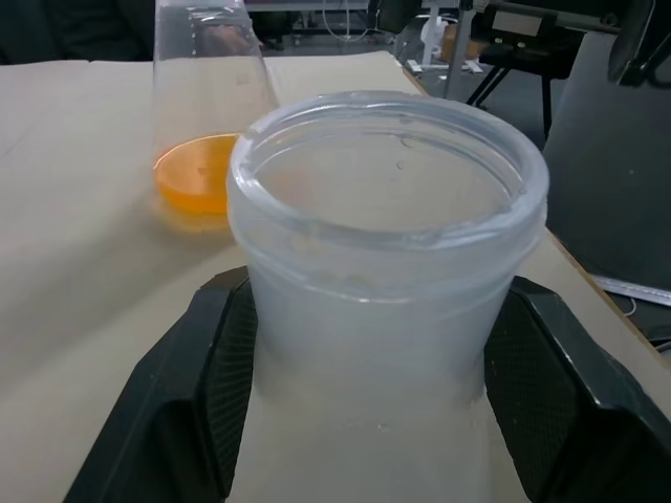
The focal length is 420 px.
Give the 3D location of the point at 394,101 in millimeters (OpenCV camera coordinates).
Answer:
(13, -34, 90)

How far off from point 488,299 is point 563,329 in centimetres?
1.3

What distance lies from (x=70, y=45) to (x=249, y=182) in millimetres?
1124

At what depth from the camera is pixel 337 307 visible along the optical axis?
63mm

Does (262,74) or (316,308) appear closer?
(316,308)

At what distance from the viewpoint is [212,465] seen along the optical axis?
0.064 m

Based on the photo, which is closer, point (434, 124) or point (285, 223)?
point (285, 223)

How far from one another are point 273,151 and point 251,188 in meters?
0.019

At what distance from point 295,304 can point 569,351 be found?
43 mm

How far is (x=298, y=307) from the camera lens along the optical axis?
0.066 metres

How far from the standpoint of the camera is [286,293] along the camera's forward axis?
65mm

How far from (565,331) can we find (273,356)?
51 mm

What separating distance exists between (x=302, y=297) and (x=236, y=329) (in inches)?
0.59

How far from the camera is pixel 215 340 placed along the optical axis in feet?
0.207

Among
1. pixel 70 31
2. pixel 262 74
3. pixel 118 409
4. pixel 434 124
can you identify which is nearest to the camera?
pixel 118 409

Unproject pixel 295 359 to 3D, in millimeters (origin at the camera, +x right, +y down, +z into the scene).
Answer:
(-7, 20, 75)

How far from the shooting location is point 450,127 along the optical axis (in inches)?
3.34

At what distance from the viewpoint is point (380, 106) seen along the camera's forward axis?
9.1 cm

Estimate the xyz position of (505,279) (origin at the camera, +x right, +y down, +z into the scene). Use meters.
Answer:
(0.027, 0.004, 0.065)

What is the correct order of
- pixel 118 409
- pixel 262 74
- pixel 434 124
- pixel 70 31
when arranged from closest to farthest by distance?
pixel 118 409
pixel 434 124
pixel 262 74
pixel 70 31

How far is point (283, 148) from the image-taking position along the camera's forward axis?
0.084 m

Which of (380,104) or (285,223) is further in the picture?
(380,104)

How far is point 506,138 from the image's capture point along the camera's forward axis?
0.077 meters
